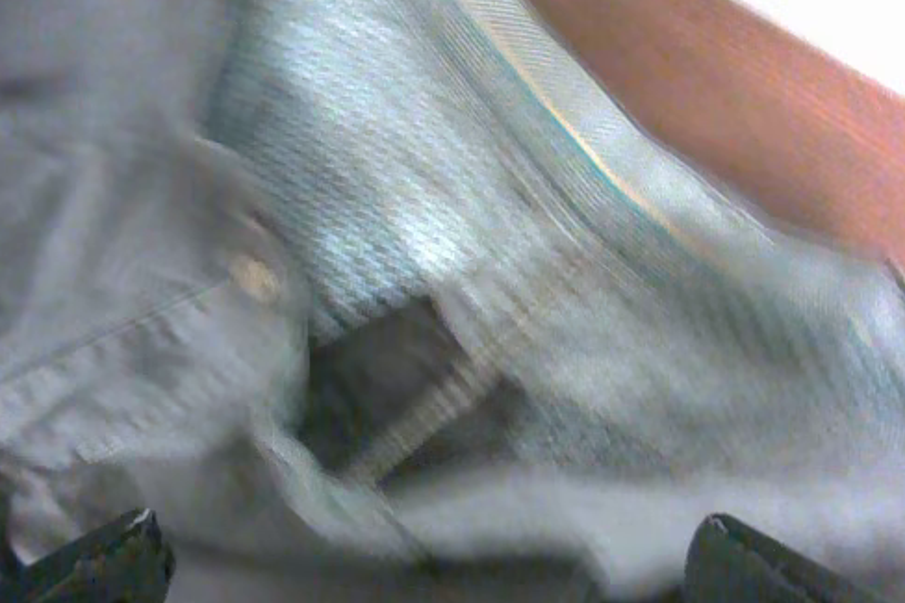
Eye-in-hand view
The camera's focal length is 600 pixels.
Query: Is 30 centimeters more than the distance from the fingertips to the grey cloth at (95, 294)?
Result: Yes.
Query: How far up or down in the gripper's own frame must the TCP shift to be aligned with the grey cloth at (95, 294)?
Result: Down by 2.1 centimeters.
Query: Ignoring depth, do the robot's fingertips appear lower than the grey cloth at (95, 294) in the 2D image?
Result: Yes.
